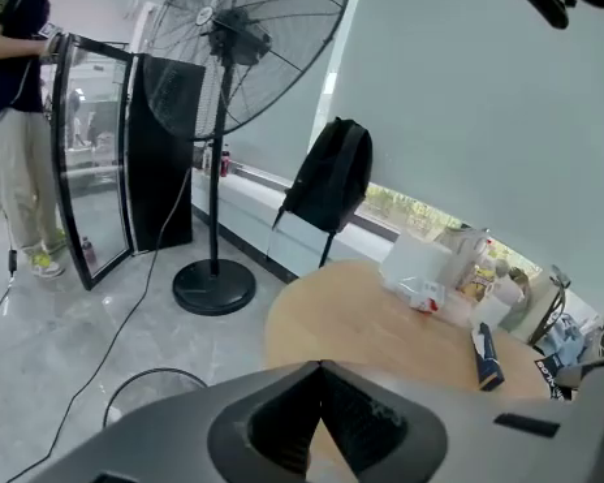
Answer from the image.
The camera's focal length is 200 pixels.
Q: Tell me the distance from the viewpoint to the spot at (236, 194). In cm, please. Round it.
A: 119 cm
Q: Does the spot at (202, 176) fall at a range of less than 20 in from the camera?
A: no
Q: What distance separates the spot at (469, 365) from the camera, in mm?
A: 241 mm
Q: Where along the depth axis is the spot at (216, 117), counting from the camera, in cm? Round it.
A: 64 cm
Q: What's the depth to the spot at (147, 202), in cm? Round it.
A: 96 cm
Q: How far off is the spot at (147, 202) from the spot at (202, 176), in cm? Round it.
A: 55 cm
